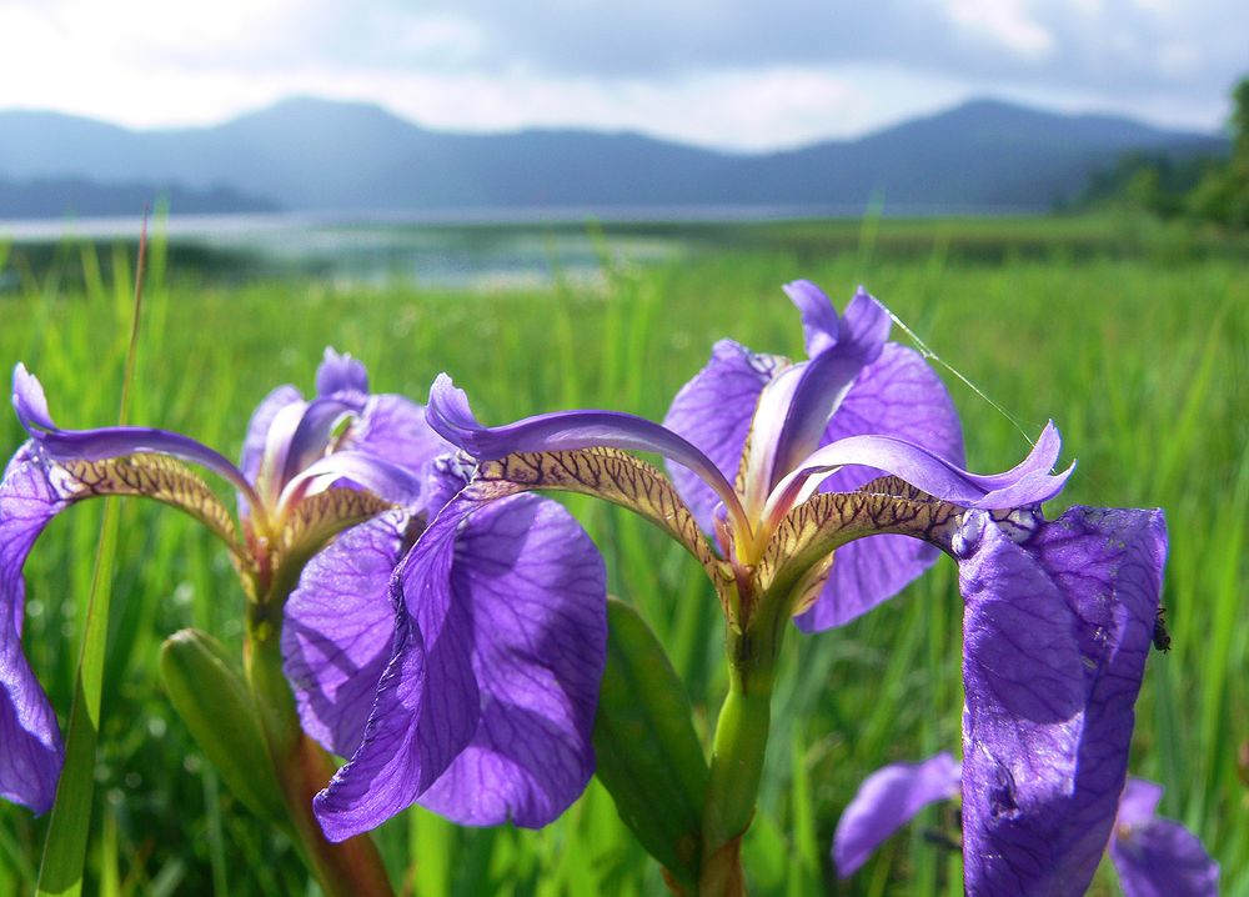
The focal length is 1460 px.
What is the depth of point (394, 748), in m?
0.143
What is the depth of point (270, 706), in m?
0.176
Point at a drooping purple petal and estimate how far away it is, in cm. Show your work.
Location: (482, 673)
Opposite edges: (430, 803), (552, 504)
Apparent size = √((552 - 430)² + (803 - 504)²) = 323 px
True size ≈ 3.6 cm
Distance from the camera = focal length × true size / apparent size = 1460 × 3.6 / 323 = 16.3 cm
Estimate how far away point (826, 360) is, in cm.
19.0
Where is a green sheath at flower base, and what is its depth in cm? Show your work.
Location: (220, 717)
Opposite edges: (175, 632), (275, 820)
Apparent size = √((275 - 175)² + (820 - 632)²) = 213 px
True size ≈ 2.5 cm
Distance from the camera = focal length × true size / apparent size = 1460 × 2.5 / 213 = 17.1 cm
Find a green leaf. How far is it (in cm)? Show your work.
Location: (650, 746)
Opposite edges: (615, 599), (687, 888)
Apparent size = √((687 - 615)² + (888 - 599)²) = 298 px
True size ≈ 3.3 cm
Distance from the camera = focal length × true size / apparent size = 1460 × 3.3 / 298 = 16.2 cm
